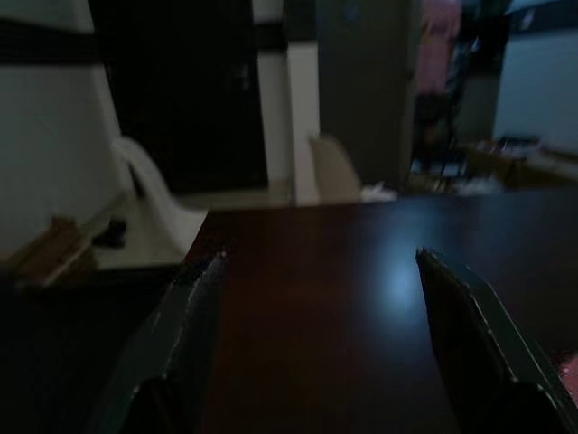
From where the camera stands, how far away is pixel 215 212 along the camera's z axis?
652mm

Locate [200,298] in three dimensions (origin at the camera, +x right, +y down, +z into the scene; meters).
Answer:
(-0.021, 0.018, 0.083)

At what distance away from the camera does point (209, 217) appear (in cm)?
63.5

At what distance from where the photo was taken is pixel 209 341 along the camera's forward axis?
8.8 cm

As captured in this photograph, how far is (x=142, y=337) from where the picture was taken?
0.072 m

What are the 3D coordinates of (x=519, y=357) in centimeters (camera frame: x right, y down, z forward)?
(4.3, 2.7, 6.9)

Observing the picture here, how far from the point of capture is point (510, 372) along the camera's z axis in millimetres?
67

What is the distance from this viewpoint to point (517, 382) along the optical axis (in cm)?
6.6

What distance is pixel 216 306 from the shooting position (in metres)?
0.097

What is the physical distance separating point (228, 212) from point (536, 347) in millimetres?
597

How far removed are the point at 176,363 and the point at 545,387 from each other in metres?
0.066

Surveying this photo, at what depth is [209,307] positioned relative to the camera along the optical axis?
0.297 feet

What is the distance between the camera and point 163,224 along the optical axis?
1.039 metres

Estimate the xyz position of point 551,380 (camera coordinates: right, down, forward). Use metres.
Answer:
(0.047, 0.030, 0.067)
